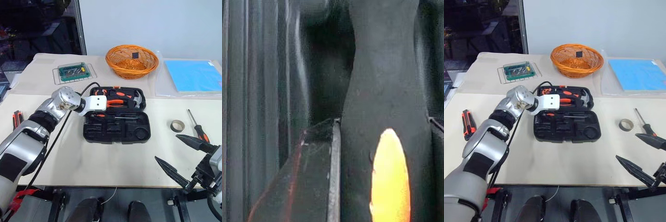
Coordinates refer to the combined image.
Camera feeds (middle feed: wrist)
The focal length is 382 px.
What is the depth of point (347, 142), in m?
0.082
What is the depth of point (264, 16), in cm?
10.9
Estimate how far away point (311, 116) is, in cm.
10.6
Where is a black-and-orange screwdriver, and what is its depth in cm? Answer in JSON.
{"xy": [383, 198], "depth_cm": 7.7}
